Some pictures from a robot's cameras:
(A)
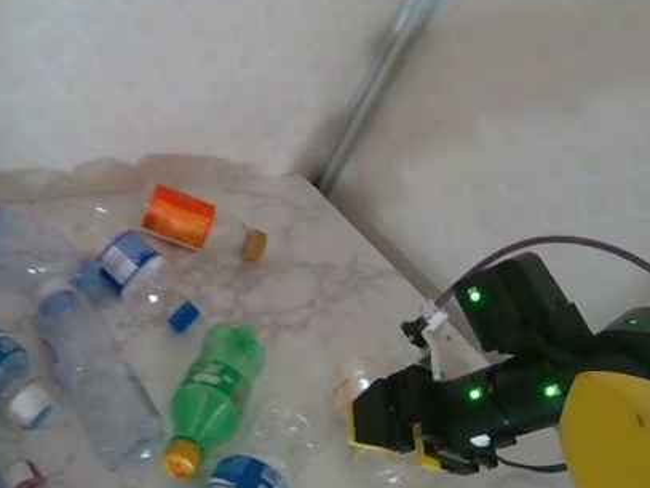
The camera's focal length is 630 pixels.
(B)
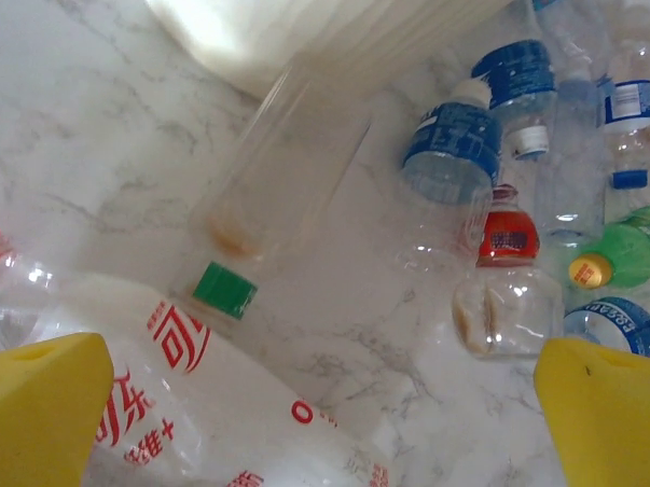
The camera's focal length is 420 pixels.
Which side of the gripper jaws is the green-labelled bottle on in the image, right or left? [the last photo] Right.
